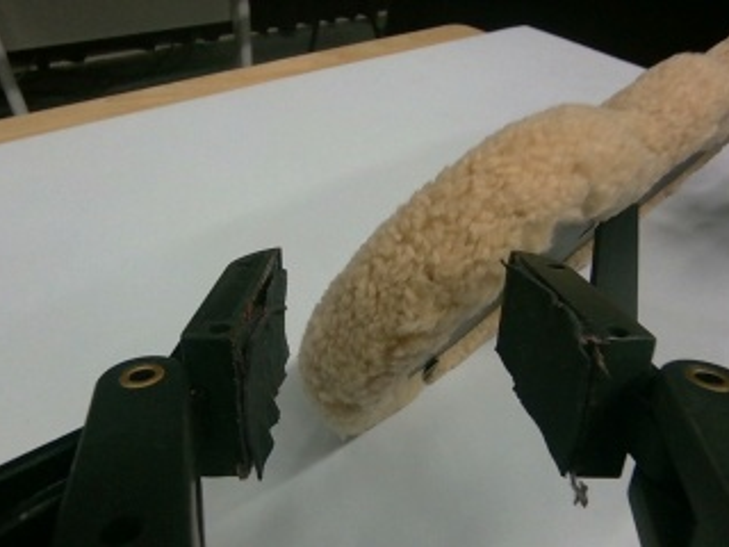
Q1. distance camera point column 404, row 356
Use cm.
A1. 11.9 centimeters

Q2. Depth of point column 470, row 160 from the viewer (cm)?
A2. 12.1 centimeters

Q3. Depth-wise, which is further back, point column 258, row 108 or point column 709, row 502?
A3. Point column 258, row 108

